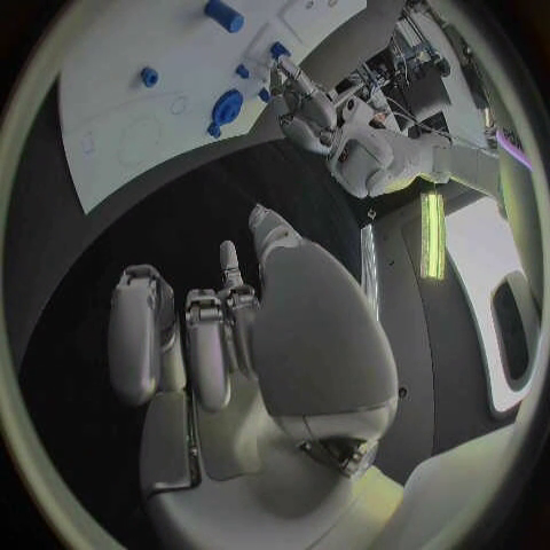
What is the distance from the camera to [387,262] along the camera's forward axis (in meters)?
1.717

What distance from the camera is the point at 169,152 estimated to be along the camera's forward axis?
0.614 ft

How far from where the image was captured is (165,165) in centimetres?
23.4

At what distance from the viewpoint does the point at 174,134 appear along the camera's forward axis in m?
0.167

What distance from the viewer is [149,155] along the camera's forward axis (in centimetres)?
15.4

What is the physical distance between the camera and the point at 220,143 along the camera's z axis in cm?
34.1

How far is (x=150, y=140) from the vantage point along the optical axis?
136 millimetres
